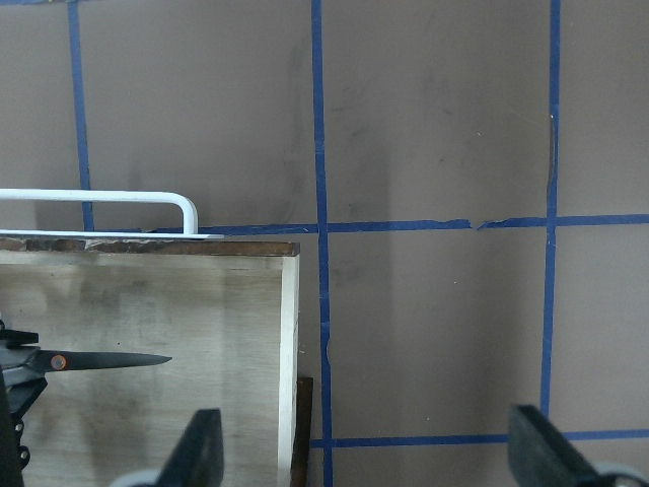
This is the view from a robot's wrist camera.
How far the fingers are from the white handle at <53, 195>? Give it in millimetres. 287 mm.
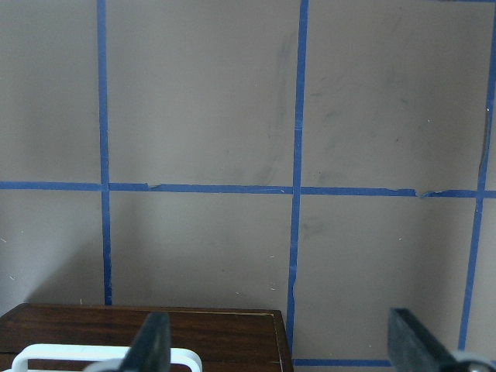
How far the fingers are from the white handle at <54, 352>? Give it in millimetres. 257 mm.
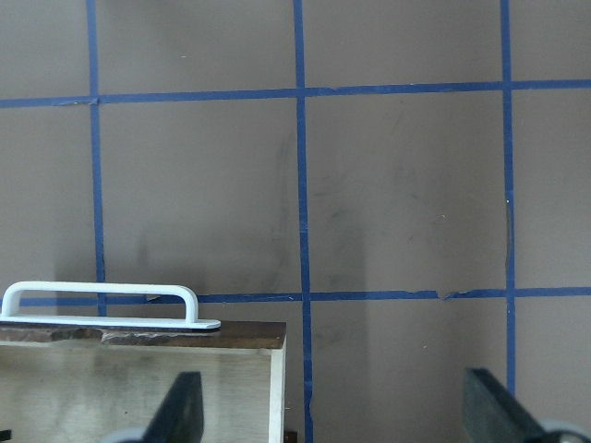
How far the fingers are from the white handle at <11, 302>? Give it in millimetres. 318 mm.
